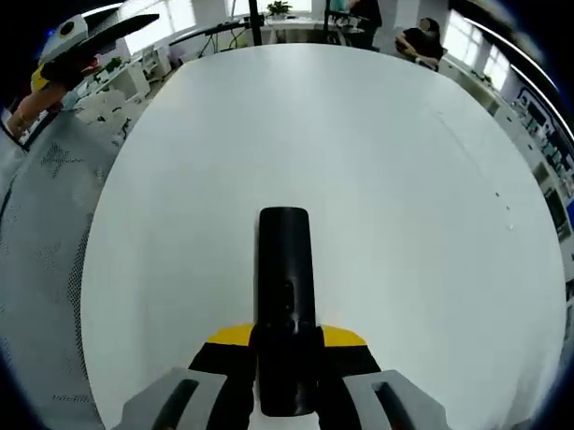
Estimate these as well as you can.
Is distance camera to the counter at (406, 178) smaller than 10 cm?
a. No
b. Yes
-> a
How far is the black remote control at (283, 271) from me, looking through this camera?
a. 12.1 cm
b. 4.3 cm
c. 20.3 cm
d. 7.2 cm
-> a
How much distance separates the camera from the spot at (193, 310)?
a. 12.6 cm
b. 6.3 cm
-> a
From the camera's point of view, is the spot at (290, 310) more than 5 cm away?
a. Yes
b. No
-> a
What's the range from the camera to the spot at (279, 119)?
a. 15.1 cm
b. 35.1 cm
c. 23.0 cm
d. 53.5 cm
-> c
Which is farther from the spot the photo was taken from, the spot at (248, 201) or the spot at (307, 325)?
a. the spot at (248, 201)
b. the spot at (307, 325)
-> a
